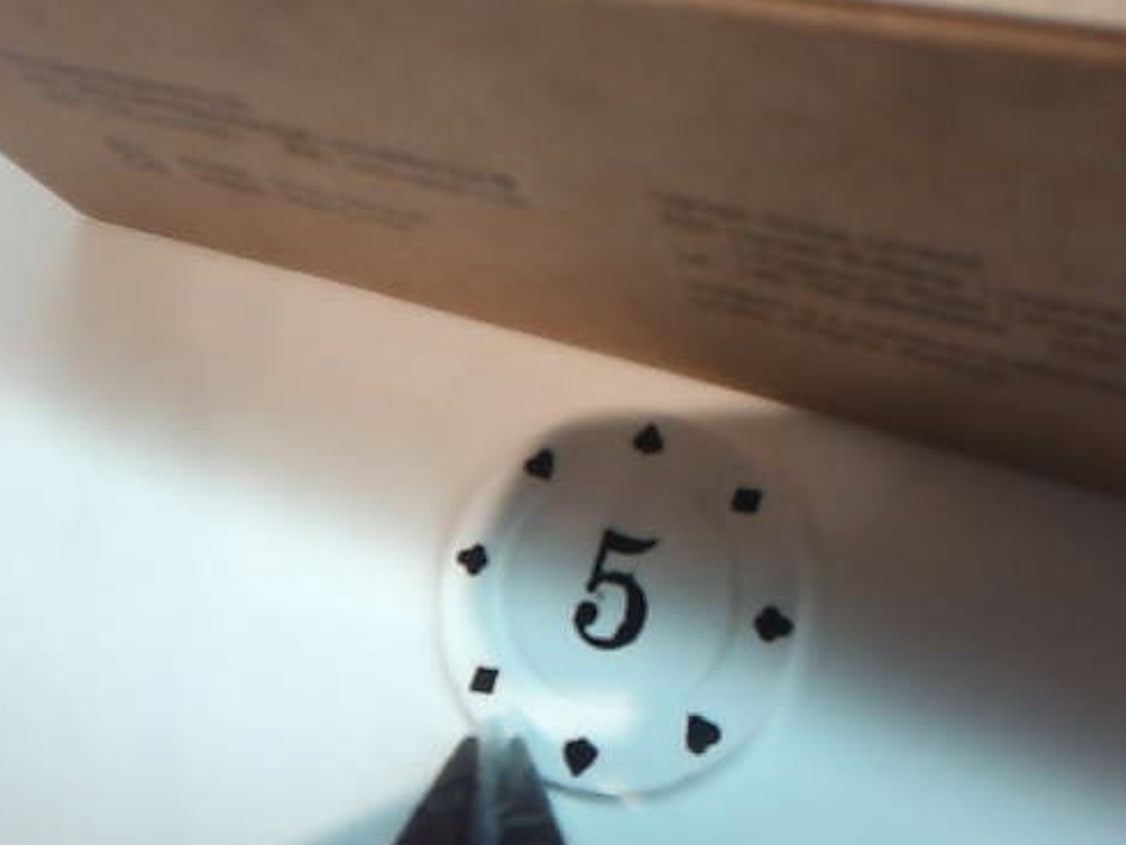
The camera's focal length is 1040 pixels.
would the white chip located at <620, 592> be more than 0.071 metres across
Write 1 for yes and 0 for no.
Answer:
0
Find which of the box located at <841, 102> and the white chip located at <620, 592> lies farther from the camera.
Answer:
white chip
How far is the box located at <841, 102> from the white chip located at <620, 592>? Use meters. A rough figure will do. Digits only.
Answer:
0.06
